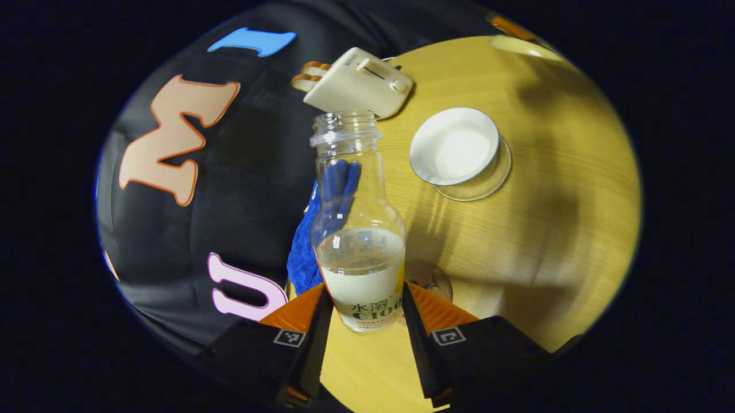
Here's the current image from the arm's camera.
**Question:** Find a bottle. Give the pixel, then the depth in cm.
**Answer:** (357, 229), 9.0 cm

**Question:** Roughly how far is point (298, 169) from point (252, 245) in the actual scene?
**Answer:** 27.5 cm

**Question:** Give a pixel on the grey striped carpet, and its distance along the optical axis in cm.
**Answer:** The camera can't see the grey striped carpet from here.

